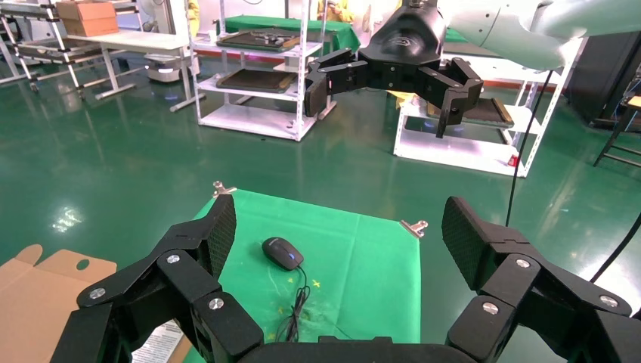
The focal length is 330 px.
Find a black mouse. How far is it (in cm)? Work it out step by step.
Location: (279, 249)
Opposite edges: (267, 239), (296, 267)
Span in the image = √((296 - 267)² + (267 - 239)²) = 40 px
Actual span ≈ 9.1 cm
Depth = focal length · actual span / span in the image = 330 · 9.1 / 40 = 75.1 cm
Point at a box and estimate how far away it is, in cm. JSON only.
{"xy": [41, 286], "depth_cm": 63.9}
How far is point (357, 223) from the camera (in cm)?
84.5
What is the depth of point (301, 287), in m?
0.673
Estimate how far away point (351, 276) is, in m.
0.705
